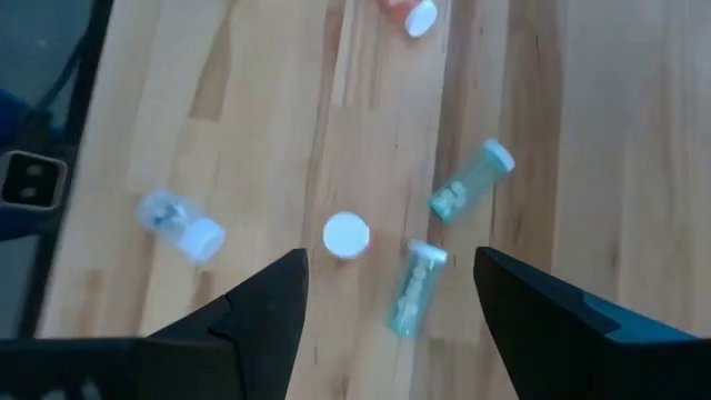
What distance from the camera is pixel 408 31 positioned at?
0.949ft

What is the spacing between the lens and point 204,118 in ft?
1.005

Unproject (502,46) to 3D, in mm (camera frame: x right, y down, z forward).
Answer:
(110, -122, 280)

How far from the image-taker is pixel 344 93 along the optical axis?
29.2cm

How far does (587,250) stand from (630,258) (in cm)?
2.9

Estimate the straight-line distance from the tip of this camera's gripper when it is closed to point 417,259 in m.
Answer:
0.151

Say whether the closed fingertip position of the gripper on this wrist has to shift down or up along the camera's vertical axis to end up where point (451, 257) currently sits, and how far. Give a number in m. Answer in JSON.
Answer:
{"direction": "down", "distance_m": 0.023}

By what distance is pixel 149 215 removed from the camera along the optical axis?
29.6 cm

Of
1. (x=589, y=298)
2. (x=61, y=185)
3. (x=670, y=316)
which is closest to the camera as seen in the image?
(x=589, y=298)

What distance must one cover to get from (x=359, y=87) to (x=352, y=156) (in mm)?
57

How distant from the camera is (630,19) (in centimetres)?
26.9

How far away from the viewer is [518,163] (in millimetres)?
266

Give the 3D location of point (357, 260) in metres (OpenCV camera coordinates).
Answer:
(-0.004, 0.045, 0.273)

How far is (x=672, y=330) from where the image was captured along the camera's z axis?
60 mm

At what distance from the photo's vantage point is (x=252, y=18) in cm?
31.3

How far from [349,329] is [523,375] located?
20.1 centimetres

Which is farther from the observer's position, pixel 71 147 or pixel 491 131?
pixel 71 147

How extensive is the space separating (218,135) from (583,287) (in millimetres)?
305

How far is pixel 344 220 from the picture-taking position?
8.58 inches

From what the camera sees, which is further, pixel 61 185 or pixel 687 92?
pixel 61 185

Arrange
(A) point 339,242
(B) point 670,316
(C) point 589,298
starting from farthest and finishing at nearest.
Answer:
(B) point 670,316 → (A) point 339,242 → (C) point 589,298

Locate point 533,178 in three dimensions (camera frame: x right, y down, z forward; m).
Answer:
(0.127, -0.017, 0.264)

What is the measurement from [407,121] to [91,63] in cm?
29.9

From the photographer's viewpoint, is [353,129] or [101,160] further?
[101,160]

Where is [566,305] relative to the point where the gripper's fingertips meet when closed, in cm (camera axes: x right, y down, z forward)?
(2.8, 0.1, -4.1)

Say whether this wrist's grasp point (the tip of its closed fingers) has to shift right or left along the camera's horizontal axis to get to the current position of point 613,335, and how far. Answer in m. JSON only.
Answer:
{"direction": "right", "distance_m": 0.030}

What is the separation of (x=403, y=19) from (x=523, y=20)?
9.4 centimetres
